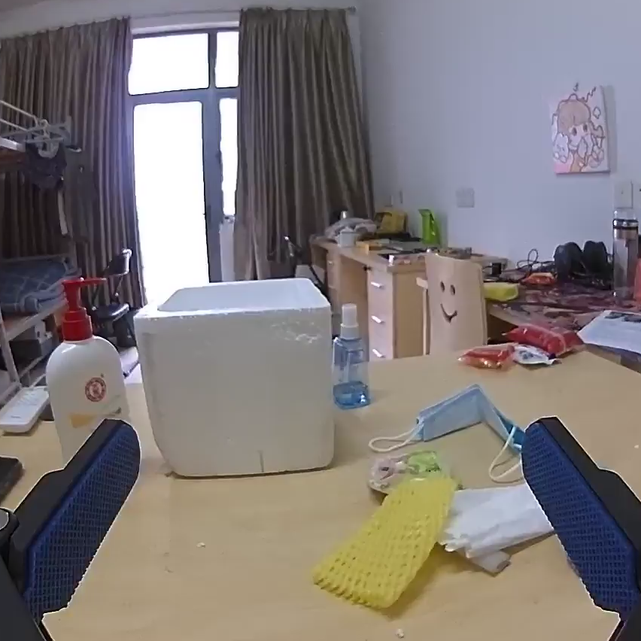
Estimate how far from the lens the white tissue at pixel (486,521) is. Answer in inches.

11.7

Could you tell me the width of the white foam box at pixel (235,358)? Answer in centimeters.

16.9

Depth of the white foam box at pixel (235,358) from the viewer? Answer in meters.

0.394

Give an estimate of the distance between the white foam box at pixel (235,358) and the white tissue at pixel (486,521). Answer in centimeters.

24.6

